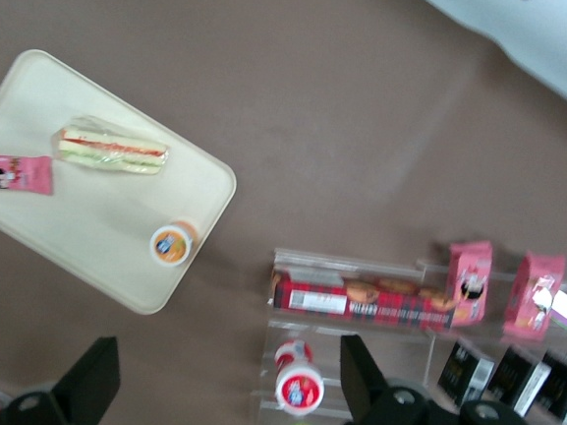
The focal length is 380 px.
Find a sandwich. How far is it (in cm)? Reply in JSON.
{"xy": [114, 150], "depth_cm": 54.0}
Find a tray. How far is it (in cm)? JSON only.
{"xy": [67, 228], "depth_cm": 58.6}
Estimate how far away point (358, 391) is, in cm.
11.3
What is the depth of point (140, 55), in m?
0.573
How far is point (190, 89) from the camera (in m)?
0.578
